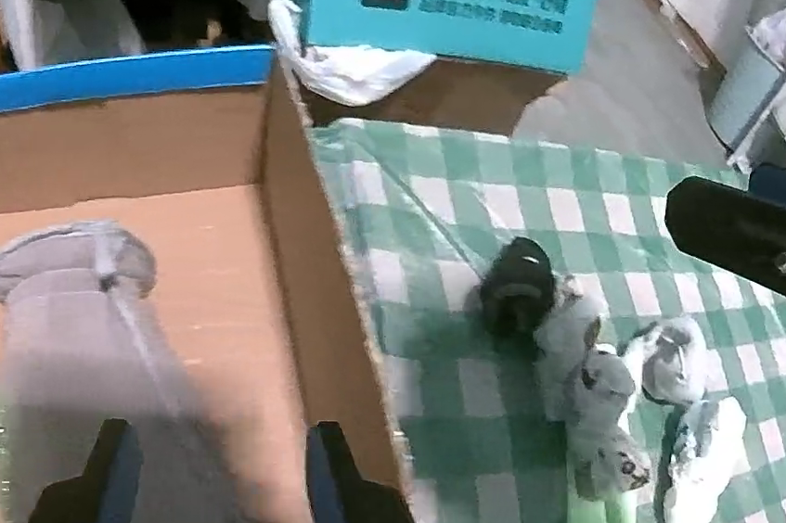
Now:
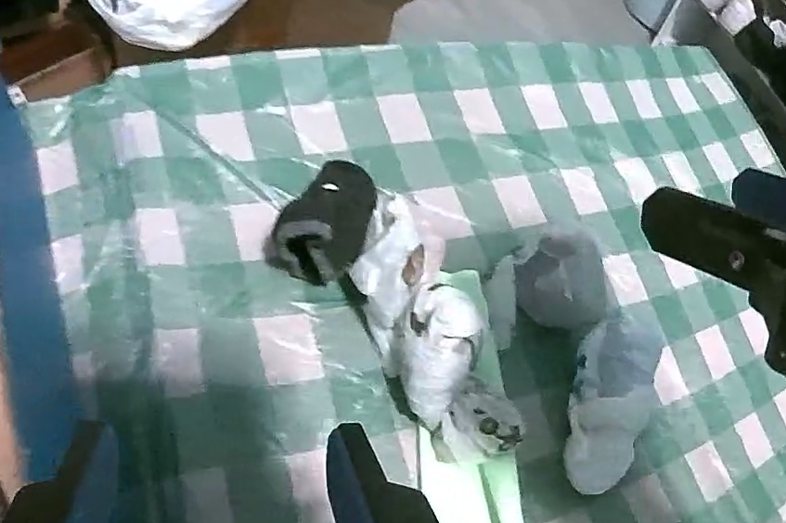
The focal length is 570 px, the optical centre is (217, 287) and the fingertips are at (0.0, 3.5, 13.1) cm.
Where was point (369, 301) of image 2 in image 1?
[549, 357]
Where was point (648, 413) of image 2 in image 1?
[727, 477]
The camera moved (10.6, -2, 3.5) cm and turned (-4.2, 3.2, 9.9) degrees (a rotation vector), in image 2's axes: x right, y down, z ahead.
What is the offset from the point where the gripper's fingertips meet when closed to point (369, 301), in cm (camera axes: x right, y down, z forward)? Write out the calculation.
Same point in image 1: (549, 357)
Lens distortion: too large to triangulate
Depth by eye ≈ 26.2 cm
Right of the camera ≈ 7.2 cm
Down from the camera ≈ 0.7 cm
Offset = (right, down, depth) - fingertips = (7.2, 0.7, 26.2) - (0.0, 3.5, 13.1) = (7.2, -2.8, 13.1) cm
Between the fingers? no
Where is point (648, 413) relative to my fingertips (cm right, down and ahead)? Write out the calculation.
Same point in image 1: (727, 477)
Lens distortion: too large to triangulate
Depth by eye ≈ 22.1 cm
Right of the camera ≈ 21.7 cm
Down from the camera ≈ 6.3 cm
Offset = (right, down, depth) - fingertips = (21.7, 6.3, 22.1) - (0.0, 3.5, 13.1) = (21.7, 2.8, 9.0) cm
Between the fingers? no
